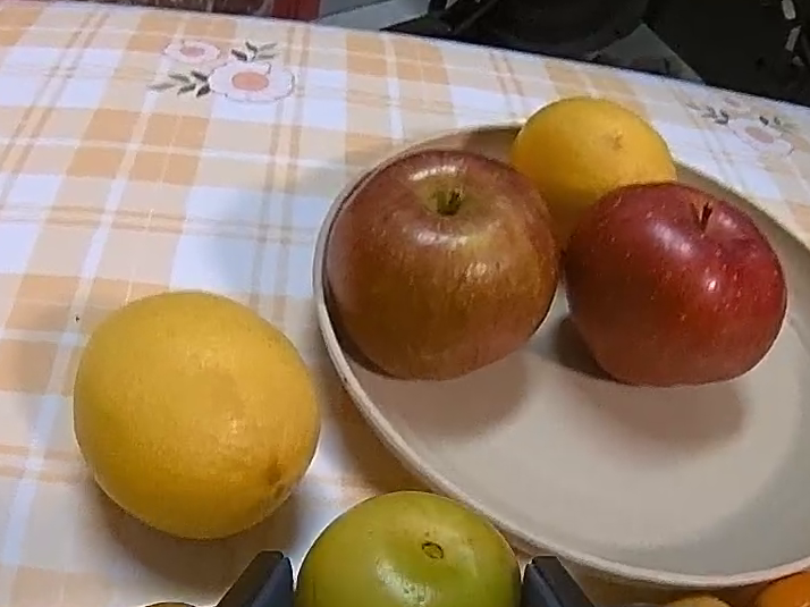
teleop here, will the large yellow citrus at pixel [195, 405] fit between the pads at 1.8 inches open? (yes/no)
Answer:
no
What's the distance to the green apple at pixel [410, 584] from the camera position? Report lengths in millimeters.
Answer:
about 141 millimeters
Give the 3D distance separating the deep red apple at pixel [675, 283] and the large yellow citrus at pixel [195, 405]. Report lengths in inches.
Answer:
about 5.2 inches
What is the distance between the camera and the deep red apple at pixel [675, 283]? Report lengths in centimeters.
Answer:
about 22.5 centimeters
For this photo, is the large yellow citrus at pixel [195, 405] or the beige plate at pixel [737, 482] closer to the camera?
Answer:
the large yellow citrus
